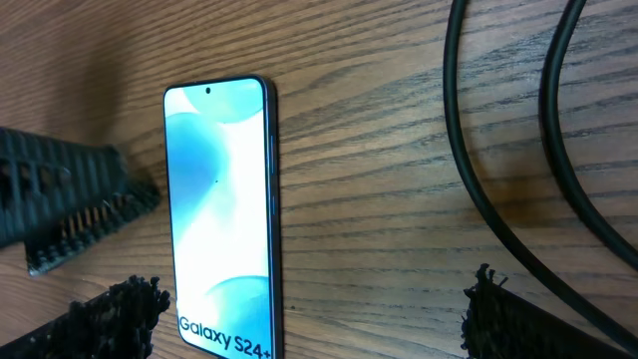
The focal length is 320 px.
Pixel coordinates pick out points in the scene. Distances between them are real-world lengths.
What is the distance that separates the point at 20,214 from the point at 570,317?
0.633ft

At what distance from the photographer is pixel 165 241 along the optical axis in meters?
0.21

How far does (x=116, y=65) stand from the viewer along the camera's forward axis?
0.22 meters

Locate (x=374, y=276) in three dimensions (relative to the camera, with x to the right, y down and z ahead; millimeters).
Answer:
(27, 46, 149)

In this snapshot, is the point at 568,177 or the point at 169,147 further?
the point at 169,147

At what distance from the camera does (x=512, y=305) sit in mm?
76

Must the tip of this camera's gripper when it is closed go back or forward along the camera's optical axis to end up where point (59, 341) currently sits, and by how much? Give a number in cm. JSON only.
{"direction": "back", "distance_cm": 3.5}

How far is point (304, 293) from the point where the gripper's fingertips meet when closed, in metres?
0.08

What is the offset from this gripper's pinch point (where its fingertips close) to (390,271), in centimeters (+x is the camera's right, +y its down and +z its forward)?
(3.4, 0.7, 5.0)

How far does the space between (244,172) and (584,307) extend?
149 millimetres

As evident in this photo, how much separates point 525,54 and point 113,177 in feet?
0.51

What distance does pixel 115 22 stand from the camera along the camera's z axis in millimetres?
212

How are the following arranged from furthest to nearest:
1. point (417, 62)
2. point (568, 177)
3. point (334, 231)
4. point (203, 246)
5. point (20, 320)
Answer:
point (20, 320)
point (203, 246)
point (334, 231)
point (417, 62)
point (568, 177)

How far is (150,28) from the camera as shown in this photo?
19.7 cm

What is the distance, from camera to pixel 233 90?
0.16 m

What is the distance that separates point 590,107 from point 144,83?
22.7 centimetres

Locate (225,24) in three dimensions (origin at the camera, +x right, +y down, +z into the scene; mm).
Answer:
(-48, -82, 171)

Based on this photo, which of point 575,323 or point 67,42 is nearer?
point 575,323

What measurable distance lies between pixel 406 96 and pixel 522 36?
0.146 ft

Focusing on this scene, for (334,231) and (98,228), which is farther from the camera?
(98,228)

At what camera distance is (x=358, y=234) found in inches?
5.91

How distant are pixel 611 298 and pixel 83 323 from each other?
0.16 meters

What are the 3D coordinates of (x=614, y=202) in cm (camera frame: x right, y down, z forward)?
(10.0, 0.8, 10.7)

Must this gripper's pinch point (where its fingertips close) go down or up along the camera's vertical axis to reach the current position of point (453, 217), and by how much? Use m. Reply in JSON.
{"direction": "up", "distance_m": 0.019}

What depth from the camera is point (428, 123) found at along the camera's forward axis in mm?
131

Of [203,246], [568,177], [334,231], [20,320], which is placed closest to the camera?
[568,177]

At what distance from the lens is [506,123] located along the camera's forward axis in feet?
0.39
